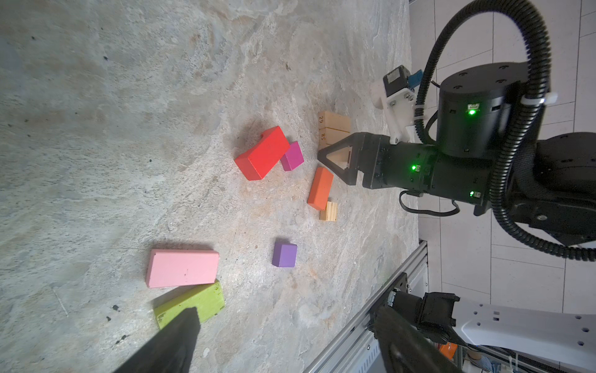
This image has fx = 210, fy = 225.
Q1. If the goal is clearance from the pink rectangle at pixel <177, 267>, is the correct sideways move for the gripper right or left?
A1. Right

Q2. Which sideways direction, as seen in the image, moves the gripper away from the lime green block at pixel <205, 296>?
A2. Right

